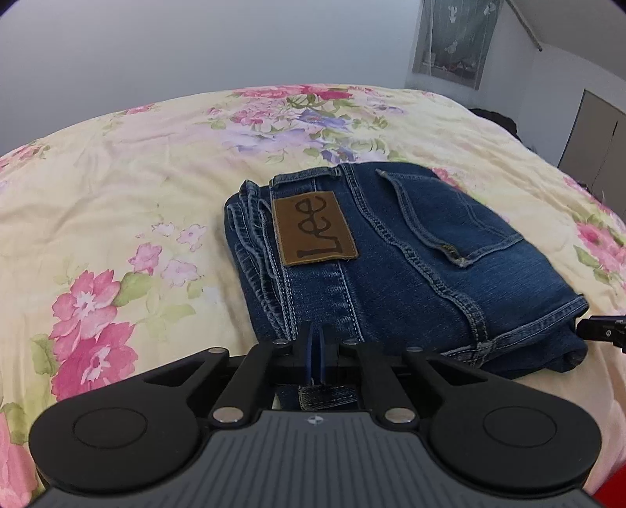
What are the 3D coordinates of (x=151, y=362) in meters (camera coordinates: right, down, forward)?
(-0.106, 0.067, 0.161)

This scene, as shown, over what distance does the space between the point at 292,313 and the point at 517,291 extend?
0.512 ft

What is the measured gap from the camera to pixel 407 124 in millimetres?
504

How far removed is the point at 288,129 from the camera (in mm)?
427

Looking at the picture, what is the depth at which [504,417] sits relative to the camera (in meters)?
0.051

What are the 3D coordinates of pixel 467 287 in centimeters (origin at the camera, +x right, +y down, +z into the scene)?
(10.0, 1.7, 17.2)

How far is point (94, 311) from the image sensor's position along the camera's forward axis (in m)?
0.180

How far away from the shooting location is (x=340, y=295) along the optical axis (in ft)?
0.595

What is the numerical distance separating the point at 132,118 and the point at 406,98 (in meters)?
0.672

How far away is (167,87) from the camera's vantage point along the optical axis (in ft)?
4.226

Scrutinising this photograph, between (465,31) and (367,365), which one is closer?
(367,365)

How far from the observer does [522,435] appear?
4.3 centimetres

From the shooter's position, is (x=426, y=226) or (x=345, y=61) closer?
(x=426, y=226)

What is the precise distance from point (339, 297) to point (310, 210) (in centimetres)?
8.2

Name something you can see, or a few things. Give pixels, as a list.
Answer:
- cabinet (595, 144)

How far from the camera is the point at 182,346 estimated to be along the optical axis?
175 millimetres

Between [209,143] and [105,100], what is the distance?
1.519 m

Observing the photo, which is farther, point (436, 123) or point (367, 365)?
point (436, 123)
